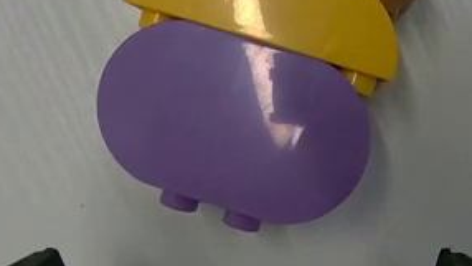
> How far should the jaws open to grab the rounded purple block, in cm?
3.7
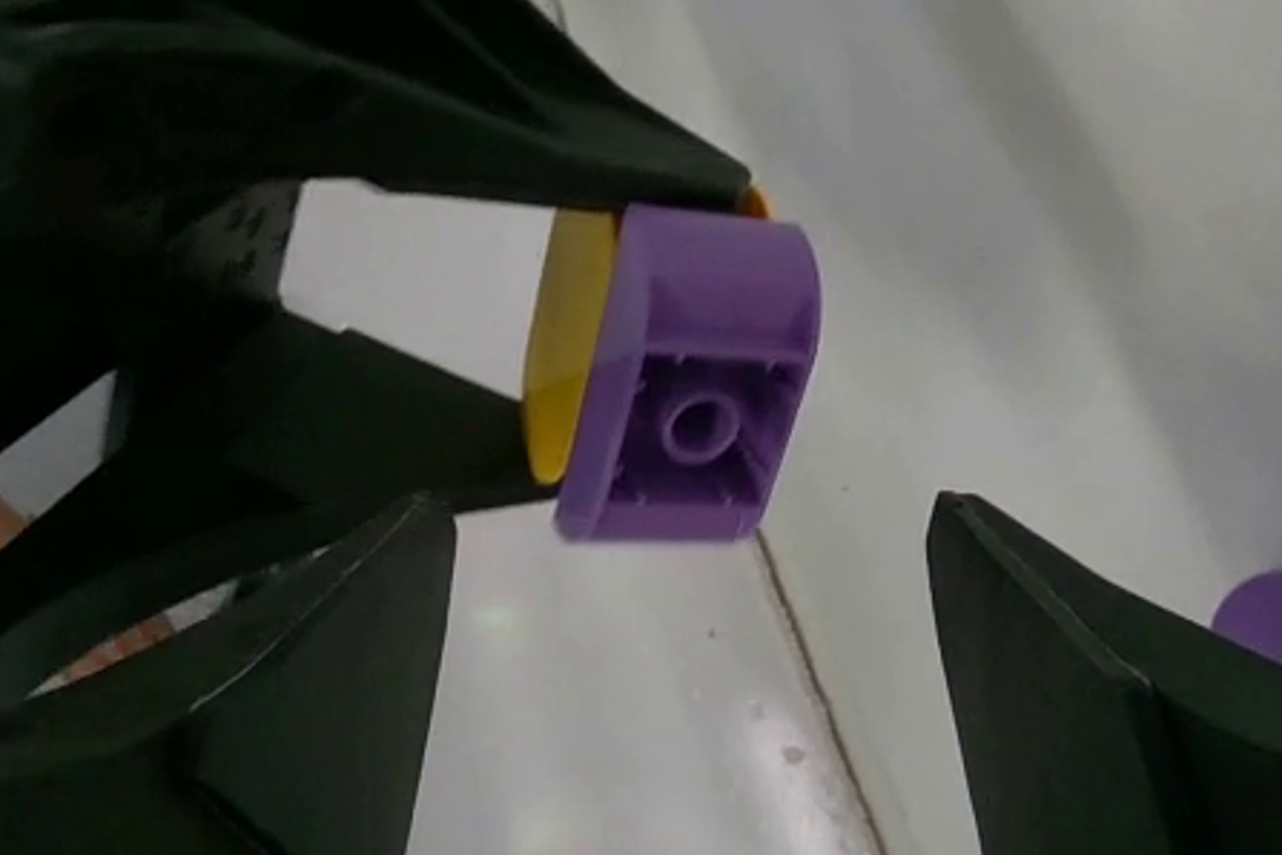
> How far should the jaws open to grab the purple lego at [709, 322], in cm?
3.5
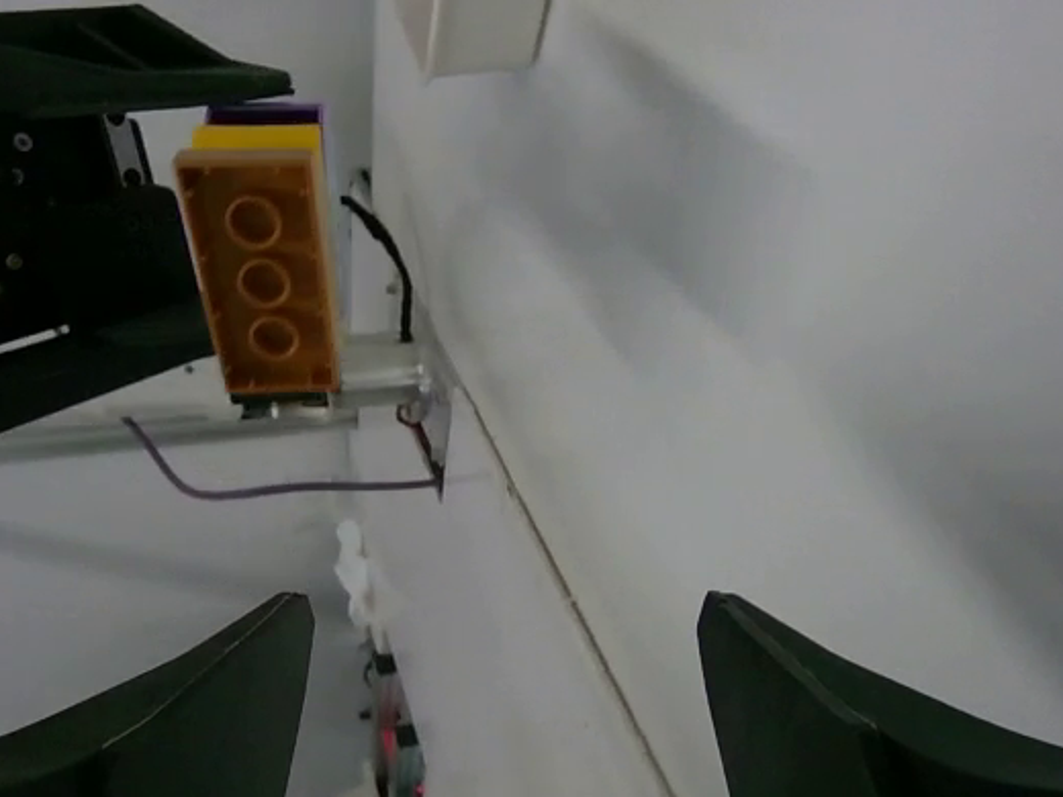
> How far should the jaws open to grab the brown-orange block, in cm?
3.2
